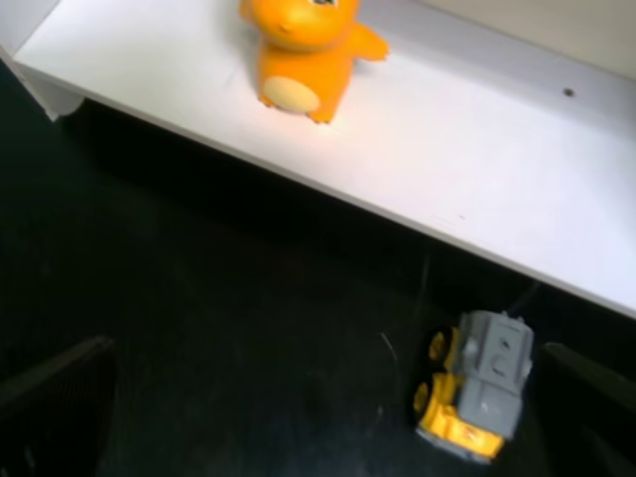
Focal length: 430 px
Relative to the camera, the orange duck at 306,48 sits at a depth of twenty-five centimetres.
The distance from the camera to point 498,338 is thirty centimetres.
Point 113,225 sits thirty-eight centimetres from the camera.
